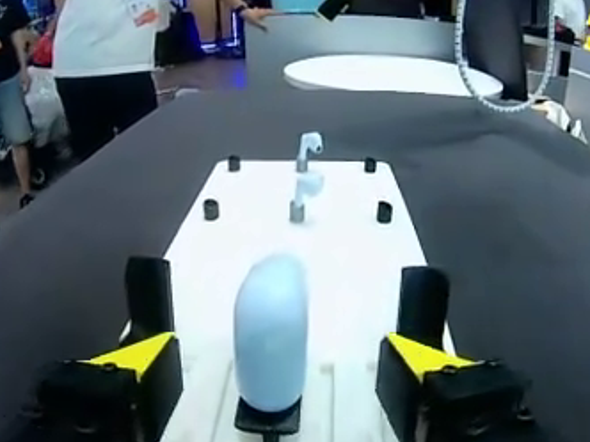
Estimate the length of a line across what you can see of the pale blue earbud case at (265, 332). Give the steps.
True span ≈ 2.1 cm
Opposite edges: (233, 332), (306, 332)
Span in the image = 306 - 233 = 73 px
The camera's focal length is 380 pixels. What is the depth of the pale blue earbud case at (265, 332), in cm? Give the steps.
Depth = focal length * true span / span in the image = 380 * 2.1 / 73 = 10.9 cm
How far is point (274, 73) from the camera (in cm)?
135.4
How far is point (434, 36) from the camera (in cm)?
122.8
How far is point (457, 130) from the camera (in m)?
0.445
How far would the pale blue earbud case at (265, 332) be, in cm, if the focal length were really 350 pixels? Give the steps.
Depth = focal length * true span / span in the image = 350 * 2.1 / 73 = 10.1 cm
